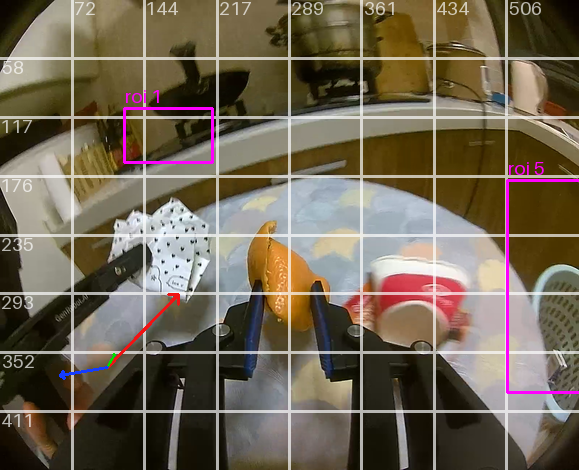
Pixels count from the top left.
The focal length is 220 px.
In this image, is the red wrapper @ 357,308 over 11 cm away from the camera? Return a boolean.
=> true
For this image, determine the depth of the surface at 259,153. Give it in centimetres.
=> approximately 36.1 cm
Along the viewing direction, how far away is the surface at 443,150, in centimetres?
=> approximately 40.5 cm
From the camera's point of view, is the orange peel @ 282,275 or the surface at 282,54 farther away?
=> the surface at 282,54
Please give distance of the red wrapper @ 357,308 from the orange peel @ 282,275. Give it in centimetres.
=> approximately 8.1 cm
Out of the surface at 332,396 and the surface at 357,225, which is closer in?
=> the surface at 332,396
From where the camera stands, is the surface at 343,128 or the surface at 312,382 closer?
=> the surface at 312,382
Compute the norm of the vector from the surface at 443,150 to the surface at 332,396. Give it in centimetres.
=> approximately 53.7 cm
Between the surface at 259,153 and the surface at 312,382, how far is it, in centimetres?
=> approximately 34.1 cm
